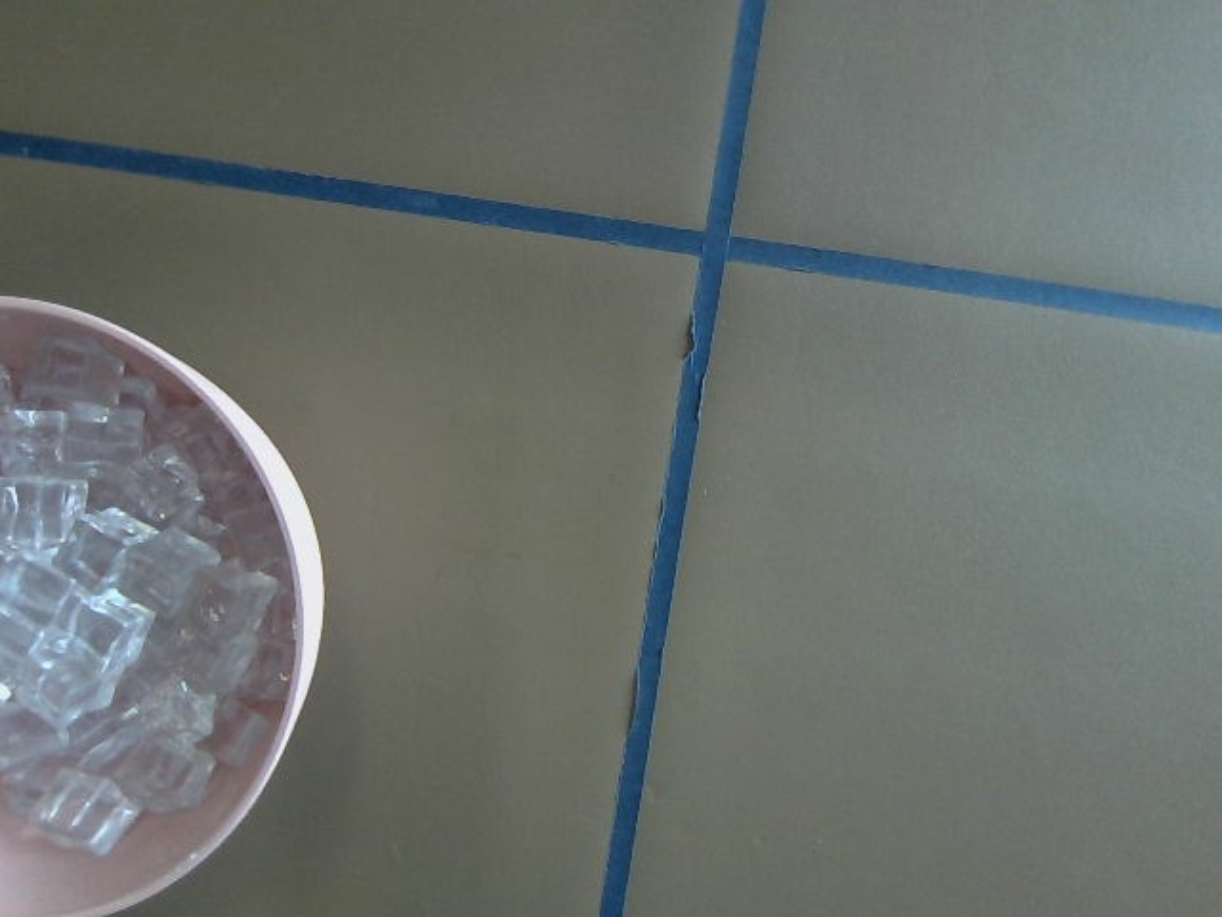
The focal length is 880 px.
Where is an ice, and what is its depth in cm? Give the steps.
Pixel: (83, 810)
Endpoints: (50, 787), (119, 837)
Size in the image = √((119 - 50)² + (837 - 787)²) = 85 px
Actual size ≈ 3.1 cm
Distance = focal length × actual size / size in the image = 880 × 3.1 / 85 = 32.1 cm
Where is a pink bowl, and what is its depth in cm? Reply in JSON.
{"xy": [48, 879], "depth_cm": 30.6}
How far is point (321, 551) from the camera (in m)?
0.373
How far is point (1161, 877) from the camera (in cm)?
37.5
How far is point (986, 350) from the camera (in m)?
0.366
